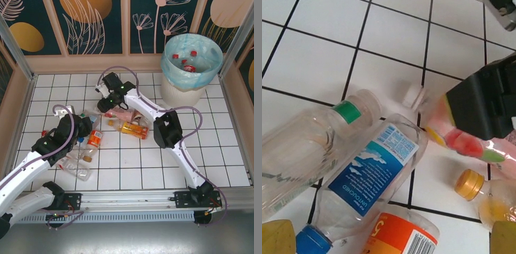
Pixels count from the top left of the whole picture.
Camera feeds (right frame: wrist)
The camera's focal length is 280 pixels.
is the green cap at (347, 111) further away than 0.69 metres from cam
no

Check if point (368, 230) is closer to camera than point (298, 238).
no

Compare the depth of the gold cap at (469, 184) and point (373, 55); which is closer to the camera?
the gold cap at (469, 184)

Pick the nearer of point (404, 63) and point (447, 240).
point (447, 240)

